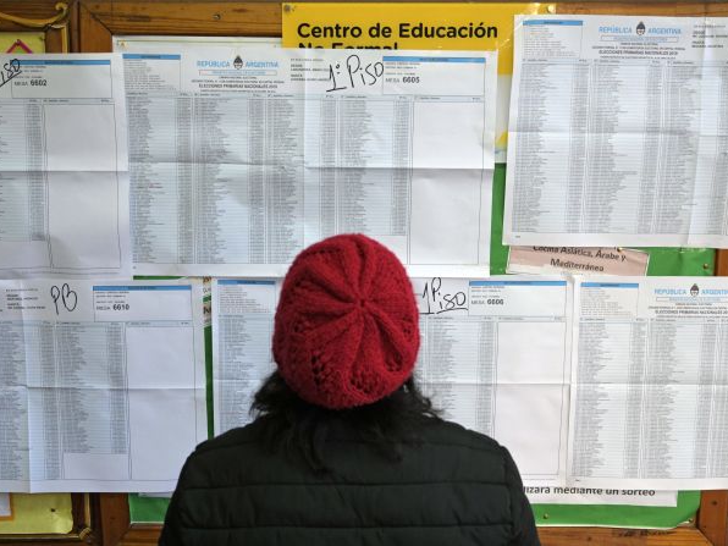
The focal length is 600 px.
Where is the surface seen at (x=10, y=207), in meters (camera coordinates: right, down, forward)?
(-0.71, -0.13, 1.20)

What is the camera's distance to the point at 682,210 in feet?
4.09

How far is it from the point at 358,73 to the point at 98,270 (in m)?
0.66

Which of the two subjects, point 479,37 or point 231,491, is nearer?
point 231,491

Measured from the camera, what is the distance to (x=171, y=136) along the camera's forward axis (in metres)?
1.19

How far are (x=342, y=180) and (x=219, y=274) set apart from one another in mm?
315

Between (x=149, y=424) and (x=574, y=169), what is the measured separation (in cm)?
102

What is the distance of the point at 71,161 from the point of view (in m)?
1.19

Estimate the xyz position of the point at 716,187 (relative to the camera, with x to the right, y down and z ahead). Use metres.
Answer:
(0.71, -0.17, 1.25)

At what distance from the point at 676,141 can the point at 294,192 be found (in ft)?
2.53

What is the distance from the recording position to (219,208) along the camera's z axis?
121 centimetres

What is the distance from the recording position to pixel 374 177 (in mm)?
1212

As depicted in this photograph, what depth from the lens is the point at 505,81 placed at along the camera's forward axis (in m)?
1.21

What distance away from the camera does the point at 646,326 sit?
4.15ft

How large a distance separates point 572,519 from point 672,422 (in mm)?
295

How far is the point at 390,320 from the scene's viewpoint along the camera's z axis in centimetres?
64

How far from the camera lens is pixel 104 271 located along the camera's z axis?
3.99 feet

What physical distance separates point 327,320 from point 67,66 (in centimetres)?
89

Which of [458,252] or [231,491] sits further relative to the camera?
[458,252]

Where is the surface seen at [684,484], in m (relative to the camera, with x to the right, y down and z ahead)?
(0.67, 0.44, 1.29)

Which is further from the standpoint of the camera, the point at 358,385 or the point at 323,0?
the point at 323,0
